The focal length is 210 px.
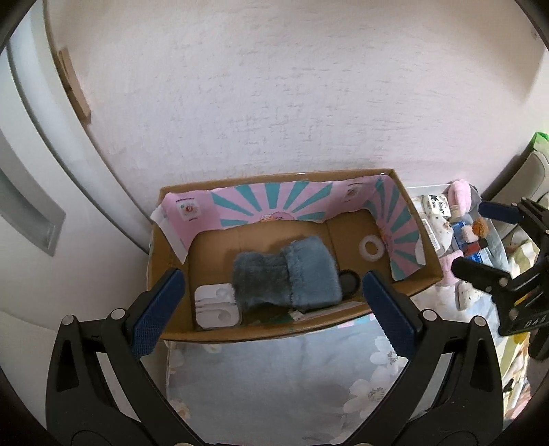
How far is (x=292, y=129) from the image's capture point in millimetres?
223

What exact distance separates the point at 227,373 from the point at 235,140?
298mm

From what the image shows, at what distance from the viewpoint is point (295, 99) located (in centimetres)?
19.1

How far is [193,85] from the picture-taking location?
0.590 ft

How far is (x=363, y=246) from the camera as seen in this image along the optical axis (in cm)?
31.6

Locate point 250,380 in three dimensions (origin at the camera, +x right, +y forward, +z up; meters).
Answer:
(-0.027, 0.218, -0.201)

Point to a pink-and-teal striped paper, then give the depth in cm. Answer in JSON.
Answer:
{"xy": [271, 202], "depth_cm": 30.0}

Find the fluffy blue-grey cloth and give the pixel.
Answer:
[285,276]

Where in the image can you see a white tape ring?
(371,248)

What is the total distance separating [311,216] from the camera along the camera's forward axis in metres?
0.324

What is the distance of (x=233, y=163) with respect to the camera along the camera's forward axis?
270 mm

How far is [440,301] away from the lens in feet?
0.850

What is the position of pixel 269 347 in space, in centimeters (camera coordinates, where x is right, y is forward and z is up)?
(-0.2, 24.3, -16.0)

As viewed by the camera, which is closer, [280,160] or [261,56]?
[261,56]

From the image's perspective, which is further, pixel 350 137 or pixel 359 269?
pixel 359 269

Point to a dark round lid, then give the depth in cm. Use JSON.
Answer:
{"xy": [349, 280], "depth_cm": 28.3}

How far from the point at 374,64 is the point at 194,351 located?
0.396 m

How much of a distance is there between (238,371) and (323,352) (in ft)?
0.376

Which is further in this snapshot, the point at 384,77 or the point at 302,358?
the point at 302,358

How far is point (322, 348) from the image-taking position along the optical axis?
24.1 cm

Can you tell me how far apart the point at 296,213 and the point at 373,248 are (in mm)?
139

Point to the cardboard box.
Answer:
(425, 264)
